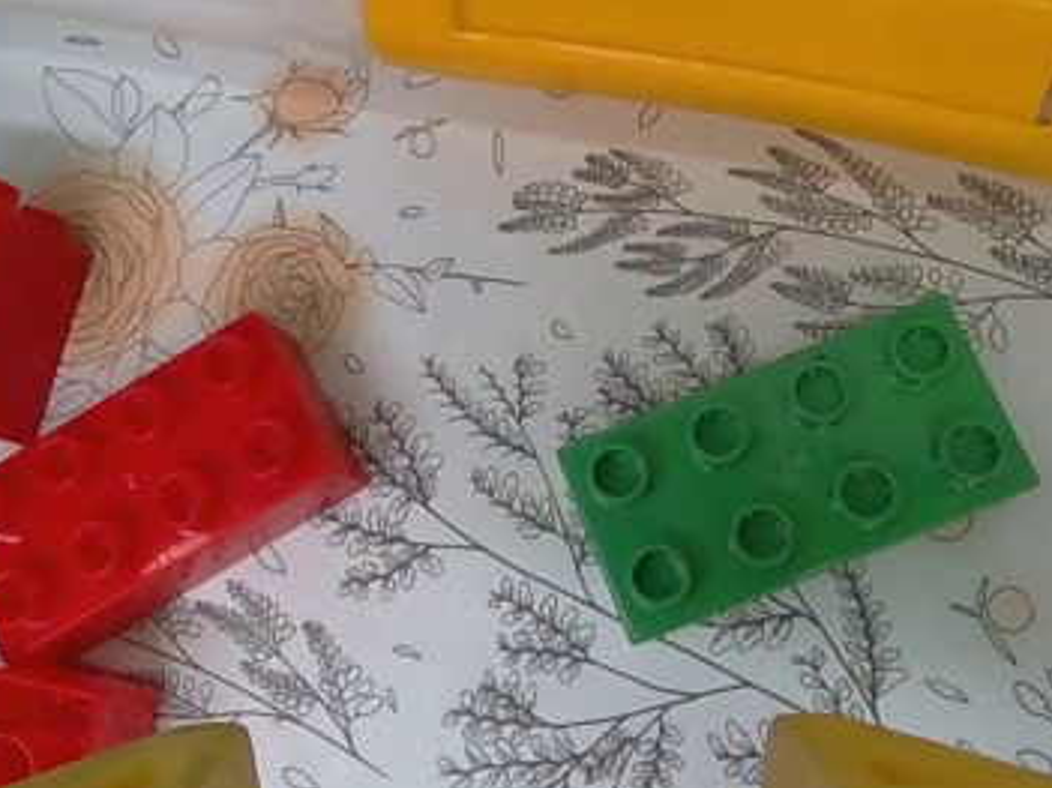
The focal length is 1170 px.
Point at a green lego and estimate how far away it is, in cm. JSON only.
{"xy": [825, 456], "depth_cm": 17.1}
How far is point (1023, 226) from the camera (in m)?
0.19
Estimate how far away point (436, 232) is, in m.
0.21
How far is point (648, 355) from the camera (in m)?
0.20
